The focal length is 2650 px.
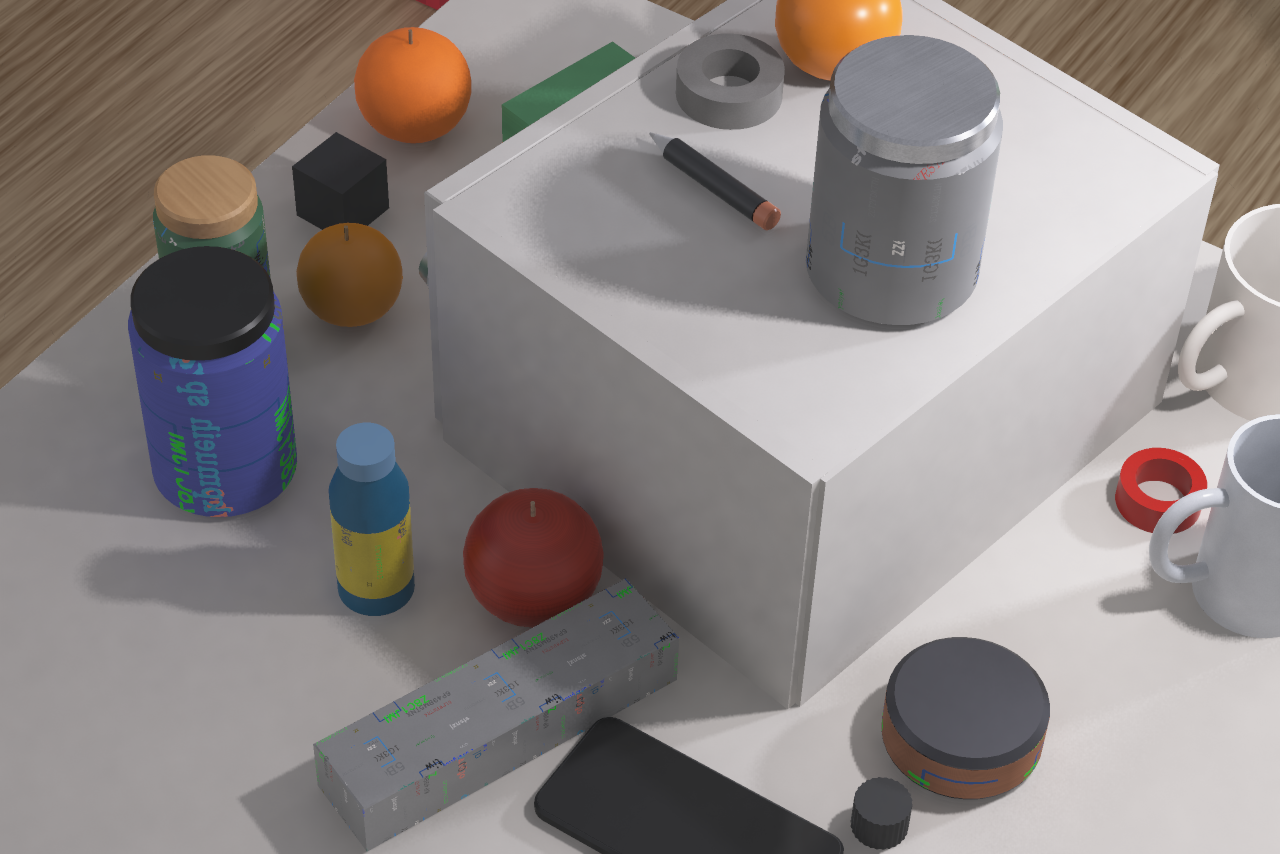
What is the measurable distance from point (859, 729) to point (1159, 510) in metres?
0.224

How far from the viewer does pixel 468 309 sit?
4.679ft

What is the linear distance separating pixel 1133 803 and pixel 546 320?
1.289 feet

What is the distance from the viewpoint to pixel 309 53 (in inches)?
115.58

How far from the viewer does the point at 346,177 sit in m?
1.619

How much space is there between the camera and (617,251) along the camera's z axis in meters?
1.380

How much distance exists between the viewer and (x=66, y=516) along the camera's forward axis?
1.484m

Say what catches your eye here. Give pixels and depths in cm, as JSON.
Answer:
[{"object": "mug", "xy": [1241, 322], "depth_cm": 151.4}, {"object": "cube", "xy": [340, 184], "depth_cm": 161.5}]

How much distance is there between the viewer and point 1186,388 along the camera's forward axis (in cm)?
157.2

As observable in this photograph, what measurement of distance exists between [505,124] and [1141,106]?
1411mm

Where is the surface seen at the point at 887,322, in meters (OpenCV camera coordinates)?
(0.125, -0.053, 1.339)

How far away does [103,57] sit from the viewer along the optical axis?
2.923 metres

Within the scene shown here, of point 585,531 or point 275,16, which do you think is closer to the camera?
point 585,531

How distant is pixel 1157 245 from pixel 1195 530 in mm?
176

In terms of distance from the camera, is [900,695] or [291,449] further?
[291,449]

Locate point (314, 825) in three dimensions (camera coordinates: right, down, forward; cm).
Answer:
(-16.6, 20.3, 134.9)

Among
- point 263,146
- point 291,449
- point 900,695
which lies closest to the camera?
point 900,695

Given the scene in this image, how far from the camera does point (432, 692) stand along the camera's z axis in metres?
1.360
